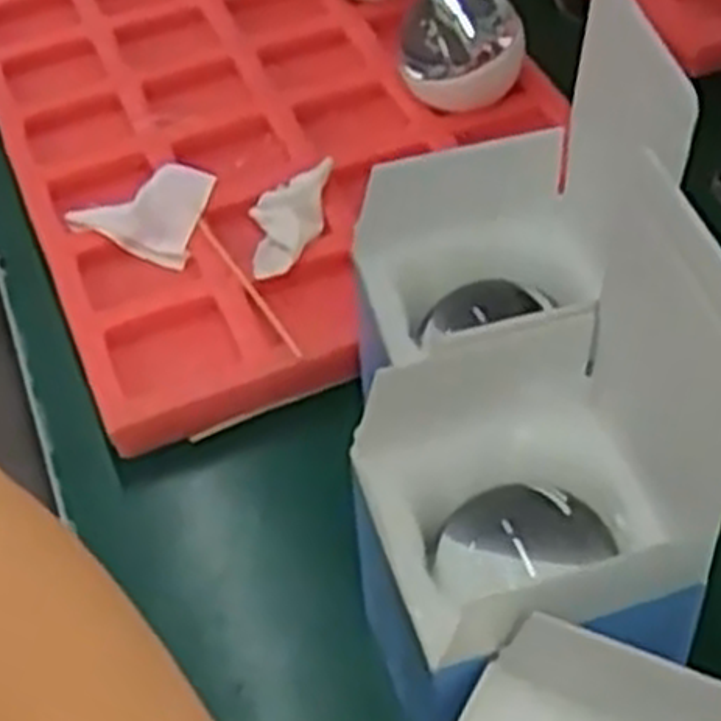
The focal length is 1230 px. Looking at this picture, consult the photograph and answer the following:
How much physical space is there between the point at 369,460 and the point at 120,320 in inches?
9.76

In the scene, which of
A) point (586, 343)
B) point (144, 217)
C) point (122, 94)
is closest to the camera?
point (586, 343)

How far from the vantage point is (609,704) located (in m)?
0.394

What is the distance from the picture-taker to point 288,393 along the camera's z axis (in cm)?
65.2

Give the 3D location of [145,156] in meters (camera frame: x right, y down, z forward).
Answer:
(-0.132, -0.125, 0.761)

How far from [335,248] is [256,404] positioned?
0.110 metres

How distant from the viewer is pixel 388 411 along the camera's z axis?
18.36 inches

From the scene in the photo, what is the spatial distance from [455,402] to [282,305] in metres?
0.227

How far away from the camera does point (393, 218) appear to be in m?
0.553

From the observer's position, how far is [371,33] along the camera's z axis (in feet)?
2.719

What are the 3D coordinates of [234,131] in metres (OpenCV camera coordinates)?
(-0.081, -0.146, 0.795)

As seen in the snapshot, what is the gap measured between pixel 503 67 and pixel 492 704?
18.46 inches

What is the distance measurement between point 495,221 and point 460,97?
23.0cm

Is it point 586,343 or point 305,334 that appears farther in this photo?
point 305,334

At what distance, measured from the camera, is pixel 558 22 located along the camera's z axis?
36.30 inches

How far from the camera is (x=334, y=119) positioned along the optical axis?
31.95 inches

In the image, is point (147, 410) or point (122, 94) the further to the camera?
point (122, 94)

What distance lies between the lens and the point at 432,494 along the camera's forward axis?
1.597 ft

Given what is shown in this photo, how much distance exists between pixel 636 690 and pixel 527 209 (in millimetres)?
239

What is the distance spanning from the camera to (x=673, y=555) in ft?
1.338

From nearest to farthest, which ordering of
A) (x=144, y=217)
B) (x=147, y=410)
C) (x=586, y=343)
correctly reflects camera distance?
(x=586, y=343)
(x=147, y=410)
(x=144, y=217)

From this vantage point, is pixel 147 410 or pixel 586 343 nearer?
pixel 586 343

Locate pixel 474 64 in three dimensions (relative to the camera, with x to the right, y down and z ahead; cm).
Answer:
(6.6, -17.2, 72.5)
